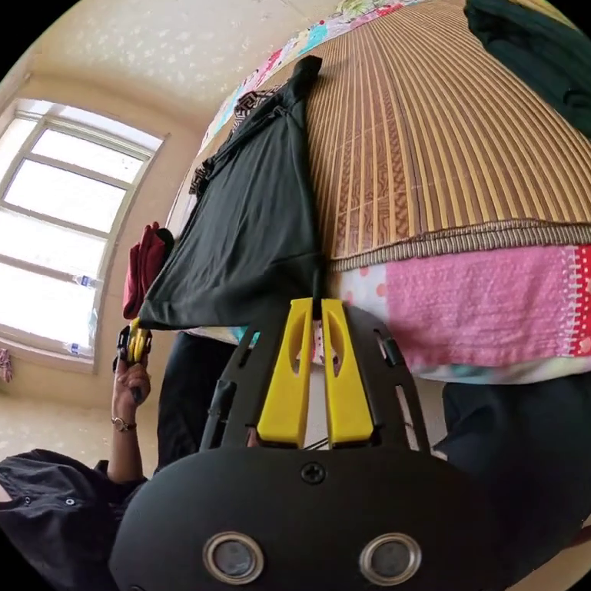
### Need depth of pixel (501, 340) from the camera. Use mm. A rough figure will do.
Roughly 77 millimeters

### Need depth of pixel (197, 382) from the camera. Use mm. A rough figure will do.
Roughly 436 millimeters

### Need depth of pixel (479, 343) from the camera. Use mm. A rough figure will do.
Roughly 87 millimeters

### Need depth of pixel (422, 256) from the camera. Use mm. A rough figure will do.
Roughly 113 millimeters

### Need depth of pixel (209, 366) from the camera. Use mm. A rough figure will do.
Roughly 467 millimeters

